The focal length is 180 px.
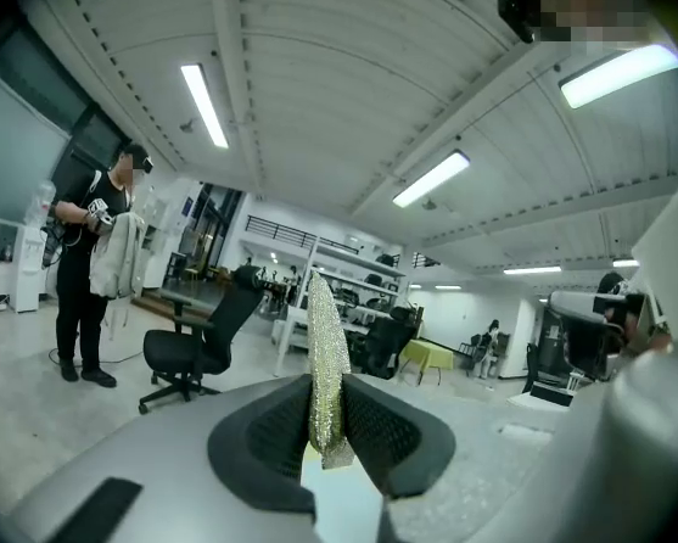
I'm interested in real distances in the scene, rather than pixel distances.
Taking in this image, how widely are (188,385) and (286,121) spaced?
2.844 metres

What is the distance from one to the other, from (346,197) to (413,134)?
181.5cm

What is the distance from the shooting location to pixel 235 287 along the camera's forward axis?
140.1 cm

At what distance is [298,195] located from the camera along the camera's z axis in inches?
141.51

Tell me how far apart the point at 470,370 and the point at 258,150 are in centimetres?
704.6

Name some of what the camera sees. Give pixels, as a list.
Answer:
- cloth (328, 370)

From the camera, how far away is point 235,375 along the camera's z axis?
1.649 meters

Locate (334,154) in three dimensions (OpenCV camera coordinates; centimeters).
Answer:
(-5.3, -162.6, 233.1)

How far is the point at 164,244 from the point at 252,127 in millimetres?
2470

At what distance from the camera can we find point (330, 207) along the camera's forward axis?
12.391 feet

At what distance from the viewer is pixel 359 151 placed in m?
2.186

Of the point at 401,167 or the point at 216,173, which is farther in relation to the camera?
the point at 216,173

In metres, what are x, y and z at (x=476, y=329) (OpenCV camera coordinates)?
(4.400, 1.775, 4.987)

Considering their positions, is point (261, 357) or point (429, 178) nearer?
point (429, 178)

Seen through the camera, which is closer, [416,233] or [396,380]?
[396,380]

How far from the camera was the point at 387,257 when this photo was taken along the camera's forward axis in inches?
138.42

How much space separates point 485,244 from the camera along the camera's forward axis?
3.324 meters

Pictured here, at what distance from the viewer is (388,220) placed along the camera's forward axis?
12.685 ft
